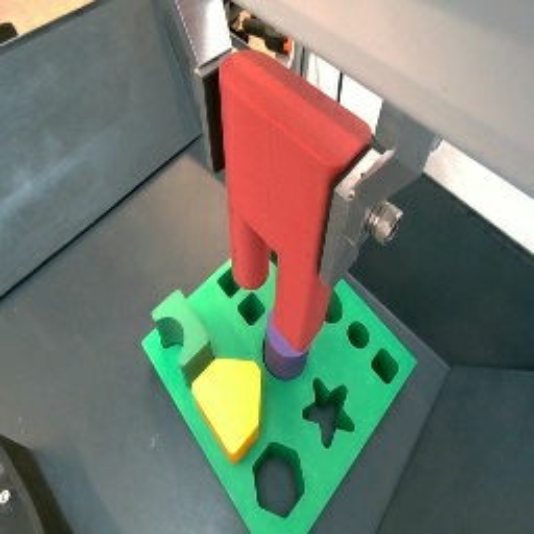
Verify: width of the yellow-orange block > 3 centimeters?
a: No
b: Yes
Answer: b
From where this photo was taken, how far away is the yellow-orange block?
a: 17.5 centimeters
b: 10.1 centimeters
c: 30.4 centimeters
d: 5.8 centimeters
Answer: c
